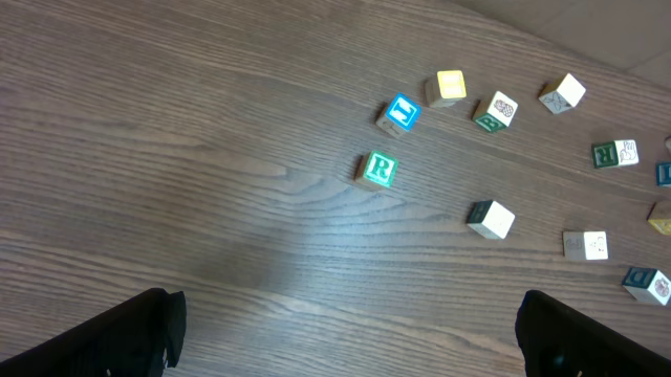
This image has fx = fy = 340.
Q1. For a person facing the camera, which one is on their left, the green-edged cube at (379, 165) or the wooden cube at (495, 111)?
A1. the wooden cube

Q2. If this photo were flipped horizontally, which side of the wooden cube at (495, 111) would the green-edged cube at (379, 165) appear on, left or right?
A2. right

